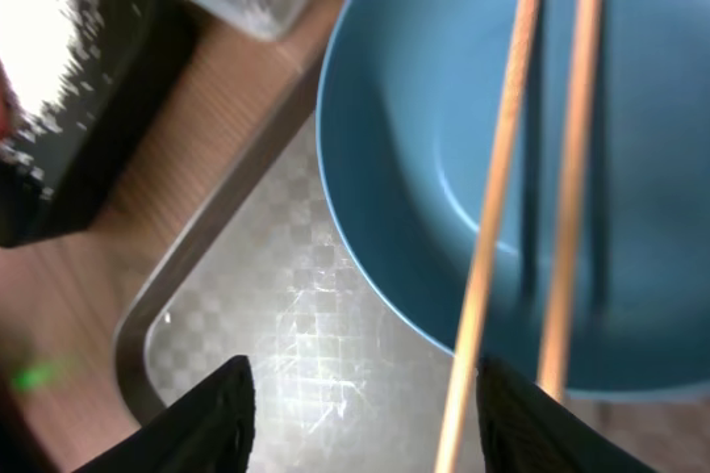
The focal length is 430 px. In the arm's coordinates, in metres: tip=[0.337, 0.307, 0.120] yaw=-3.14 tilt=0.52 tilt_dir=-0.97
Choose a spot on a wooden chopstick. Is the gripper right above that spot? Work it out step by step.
Wooden chopstick: at (472, 315)
Where the gripper would land: (416, 320)
Error right in the picture ≈ 0.021 m
Error up in the picture ≈ 0.004 m
Picture right, in the arm's axes = (cos(yaw), sin(yaw)) = (cos(-3.14), sin(-3.14)) = (-1.000, -0.002)
Picture up, in the arm's axes = (-sin(yaw), cos(yaw)) = (0.002, -1.000)
Move = error right × picture right + error up × picture up = 0.021 × (-1.000, -0.002) + 0.004 × (0.002, -1.000) = (-0.021, -0.004) m
Goal = tip + move = (0.337, 0.307) + (-0.021, -0.004) = (0.316, 0.303) m
Distance to move = √((-0.021)² + (-0.004)²) = 0.021 m
Lined up (within 0.02 m)? 0.021 ≥ 0.02, so no
